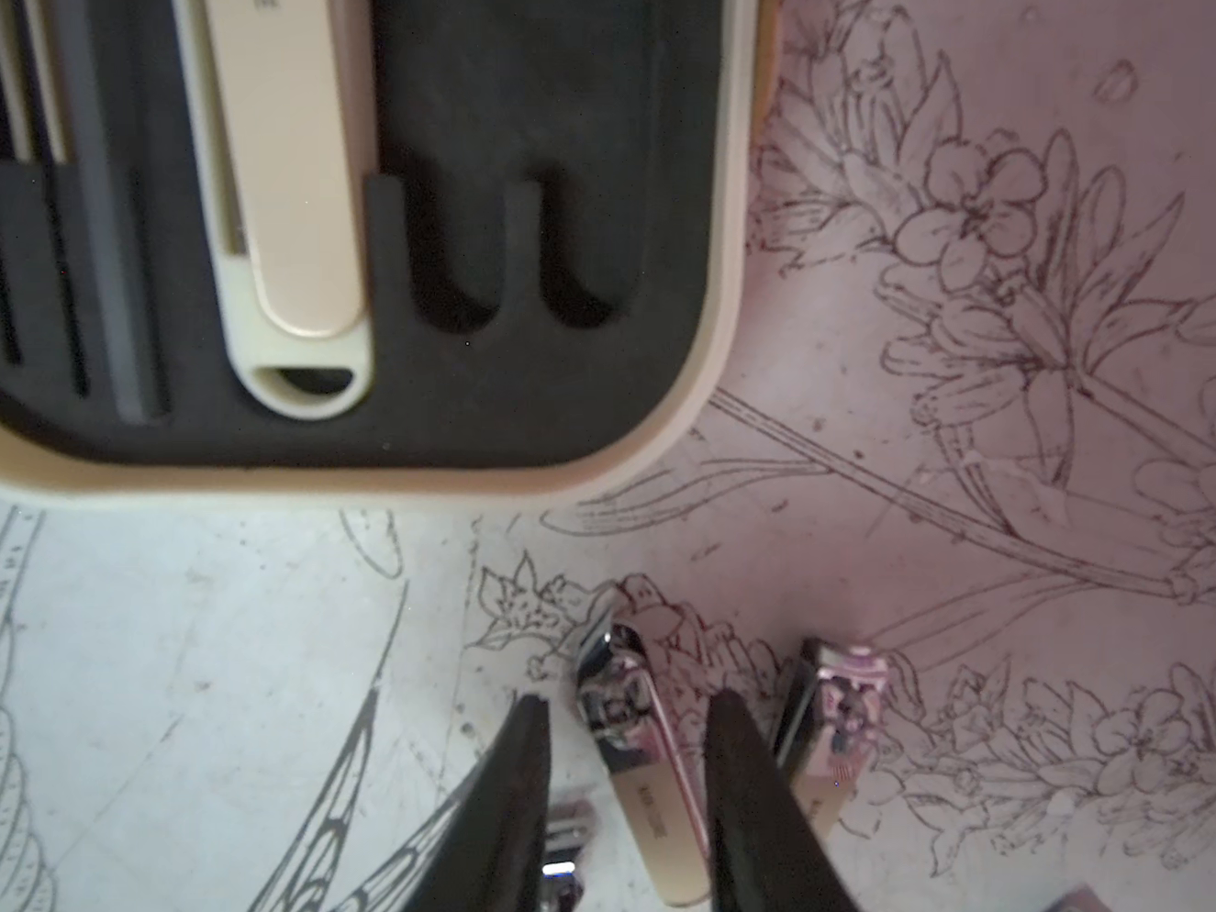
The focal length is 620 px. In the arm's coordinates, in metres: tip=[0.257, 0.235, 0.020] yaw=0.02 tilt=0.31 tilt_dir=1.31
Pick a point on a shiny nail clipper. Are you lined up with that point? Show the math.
Shiny nail clipper: at (620, 704)
Going straight down, the gripper lands at: (630, 709)
Error right in the picture ≈ -0.002 m
Error up in the picture ≈ 0.001 m
Picture right, in the arm's axes = (cos(yaw), sin(yaw)) = (cos(0.02), sin(0.02)) = (1.000, 0.020)
Picture up, in the arm's axes = (-sin(yaw), cos(yaw)) = (-0.020, 1.000)
Move = error right * picture right + error up * picture up = -0.002 * (1.000, 0.020) + 0.001 * (-0.020, 1.000) = (-0.002, 0.001) m
New position = tip + move = (0.257, 0.235) + (-0.002, 0.001) = (0.255, 0.236) m
Length of the move = sqrt((-0.002)^2 + 0.001^2) = 0.002 m
Lined up (within 0.02 m)? 0.002 < 0.02, so yes
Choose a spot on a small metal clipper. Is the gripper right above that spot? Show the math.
Small metal clipper: at (829, 730)
Going straight down, the gripper lands at: (630, 709)
Error right in the picture ≈ 0.033 m
Error up in the picture ≈ -0.005 m
Picture right, in the arm's axes = (cos(yaw), sin(yaw)) = (cos(0.02), sin(0.02)) = (1.000, 0.020)
Picture up, in the arm's axes = (-sin(yaw), cos(yaw)) = (-0.020, 1.000)
Move = error right * picture right + error up * picture up = 0.033 * (1.000, 0.020) + (-0.005) * (-0.020, 1.000) = (0.033, -0.004) m
New position = tip + move = (0.257, 0.235) + (0.033, -0.004) = (0.290, 0.231) m
Length of the move = sqrt(0.033^2 + (-0.004)^2) = 0.033 m
Lined up (within 0.02 m)? 0.033 >= 0.02, so no
